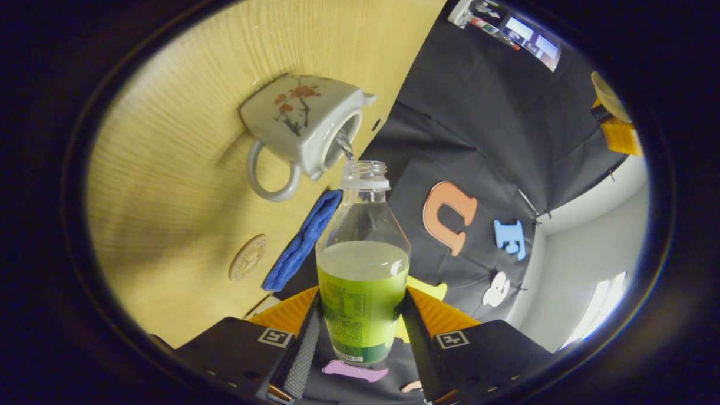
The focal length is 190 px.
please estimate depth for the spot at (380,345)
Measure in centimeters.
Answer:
around 10.1 centimeters
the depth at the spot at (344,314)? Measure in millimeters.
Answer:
around 97 millimeters
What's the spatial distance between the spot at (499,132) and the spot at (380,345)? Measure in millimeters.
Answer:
around 854 millimeters
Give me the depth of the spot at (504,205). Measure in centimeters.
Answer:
around 83.5 centimeters
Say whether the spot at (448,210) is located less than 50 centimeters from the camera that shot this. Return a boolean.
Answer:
false
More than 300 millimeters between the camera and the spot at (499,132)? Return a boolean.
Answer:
true
